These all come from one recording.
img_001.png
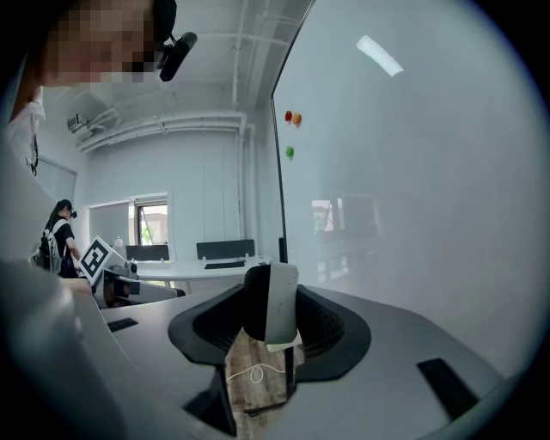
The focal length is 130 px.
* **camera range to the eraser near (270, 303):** 3.5 inches
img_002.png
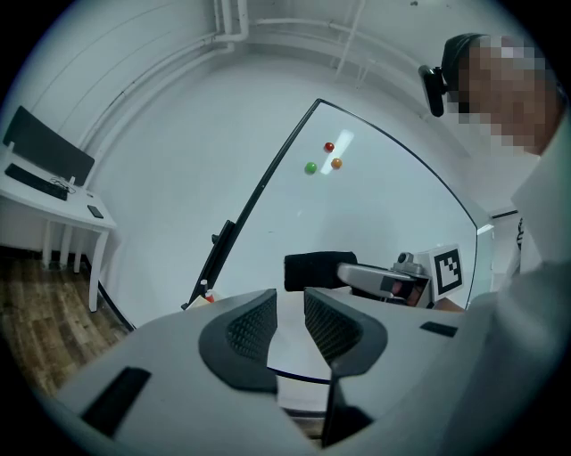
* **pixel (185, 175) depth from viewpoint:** 13.1 inches
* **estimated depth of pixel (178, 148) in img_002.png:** 13.7 inches
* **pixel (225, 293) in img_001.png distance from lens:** 3.4 inches
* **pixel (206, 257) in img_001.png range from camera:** 64.9 inches
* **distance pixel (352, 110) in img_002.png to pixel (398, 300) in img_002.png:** 25.3 inches
